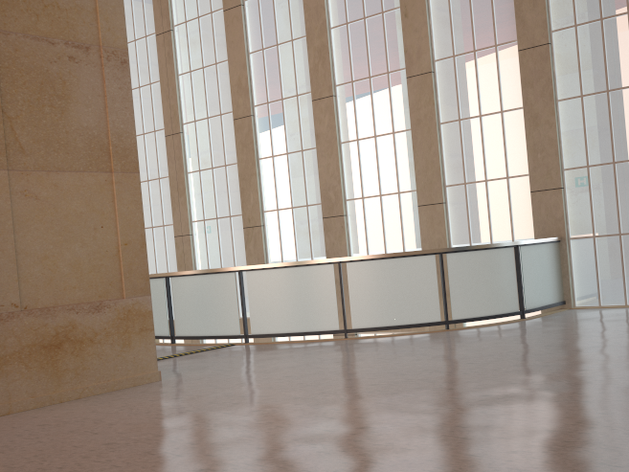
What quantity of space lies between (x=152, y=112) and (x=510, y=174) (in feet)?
45.4

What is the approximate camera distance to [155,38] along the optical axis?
2976 centimetres

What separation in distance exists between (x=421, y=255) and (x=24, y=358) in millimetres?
8929

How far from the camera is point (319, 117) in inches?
993

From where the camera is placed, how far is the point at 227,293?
1935cm

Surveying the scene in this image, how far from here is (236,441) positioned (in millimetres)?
8804

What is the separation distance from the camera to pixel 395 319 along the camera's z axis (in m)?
18.1

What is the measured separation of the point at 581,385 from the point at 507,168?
11961 millimetres

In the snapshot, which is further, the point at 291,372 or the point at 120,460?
the point at 291,372

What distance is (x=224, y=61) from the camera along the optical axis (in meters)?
27.7

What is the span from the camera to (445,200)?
22.8 metres

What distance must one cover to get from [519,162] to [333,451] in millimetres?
14885

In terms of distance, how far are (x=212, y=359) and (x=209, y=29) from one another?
48.5ft

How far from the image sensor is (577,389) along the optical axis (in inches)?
399

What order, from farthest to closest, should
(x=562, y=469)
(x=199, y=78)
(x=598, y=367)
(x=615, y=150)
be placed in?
(x=199, y=78) > (x=615, y=150) > (x=598, y=367) > (x=562, y=469)

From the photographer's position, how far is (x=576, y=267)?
20.7m

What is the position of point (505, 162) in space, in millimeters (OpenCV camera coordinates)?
(4835, -1866, 21735)

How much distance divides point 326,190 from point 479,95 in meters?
5.42

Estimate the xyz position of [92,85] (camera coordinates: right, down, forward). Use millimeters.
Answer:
(-3584, -2421, 13676)

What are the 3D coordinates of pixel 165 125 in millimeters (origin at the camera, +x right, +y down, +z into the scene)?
(-5185, -3813, 29429)

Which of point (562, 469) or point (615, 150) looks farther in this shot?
point (615, 150)

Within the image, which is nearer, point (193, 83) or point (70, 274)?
point (70, 274)

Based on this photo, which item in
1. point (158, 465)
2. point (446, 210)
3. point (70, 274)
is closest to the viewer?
point (158, 465)
